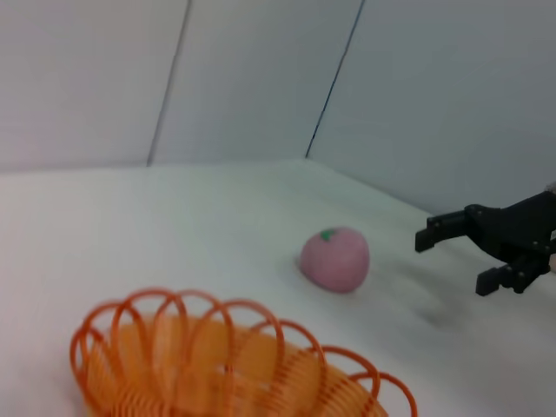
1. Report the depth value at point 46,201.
approximately 44.7 centimetres
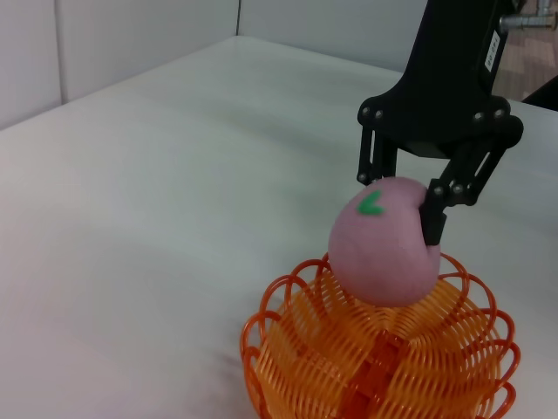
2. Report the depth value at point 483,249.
approximately 41.1 centimetres
